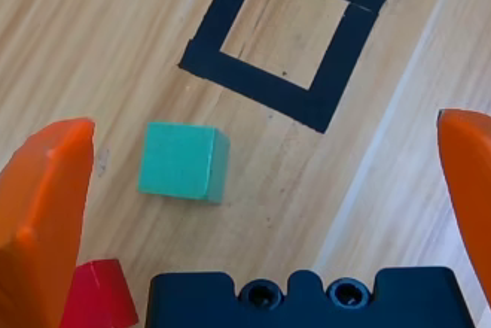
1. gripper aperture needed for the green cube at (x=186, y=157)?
about 4.8 centimeters
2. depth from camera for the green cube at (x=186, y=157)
about 32.1 centimeters
